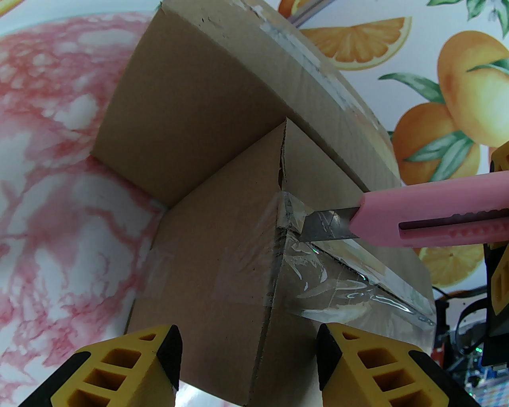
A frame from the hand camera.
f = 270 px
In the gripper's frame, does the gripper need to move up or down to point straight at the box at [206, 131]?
Up.

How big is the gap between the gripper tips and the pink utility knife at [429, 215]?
About 8cm.

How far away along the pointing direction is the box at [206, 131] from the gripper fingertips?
About 10cm.

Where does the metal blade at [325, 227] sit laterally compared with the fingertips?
Right by 3cm.

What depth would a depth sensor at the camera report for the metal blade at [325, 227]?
About 9cm.

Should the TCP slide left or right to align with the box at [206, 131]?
Left.

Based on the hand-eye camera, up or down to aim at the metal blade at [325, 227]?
Up.

